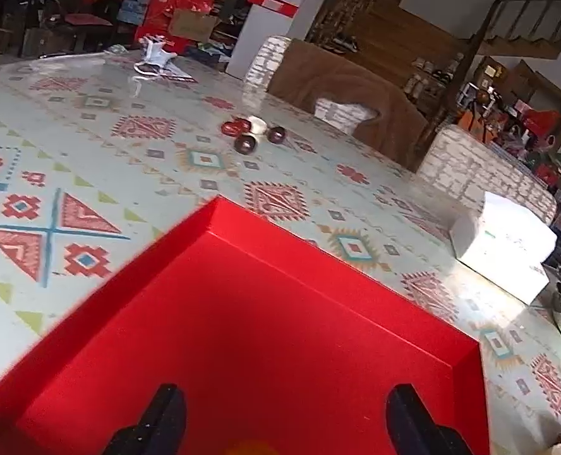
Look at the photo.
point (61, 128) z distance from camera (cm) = 36
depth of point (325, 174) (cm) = 53
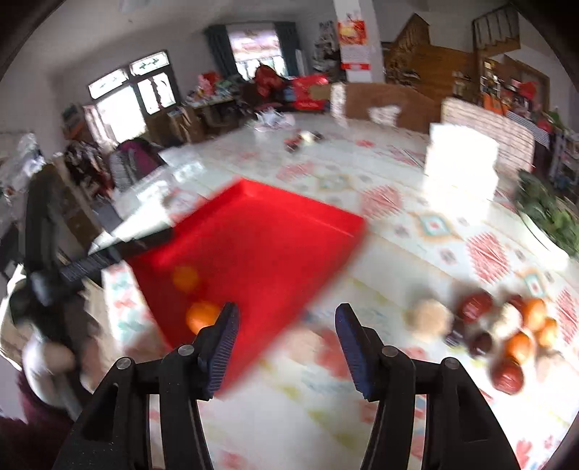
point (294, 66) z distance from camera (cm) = 489
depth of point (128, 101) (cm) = 310
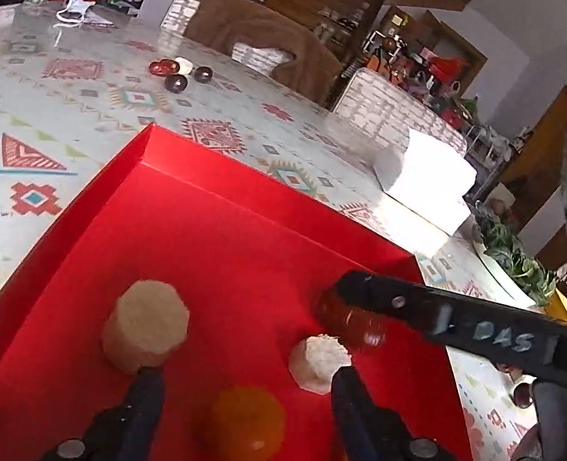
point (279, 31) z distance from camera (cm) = 88
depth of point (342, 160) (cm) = 54
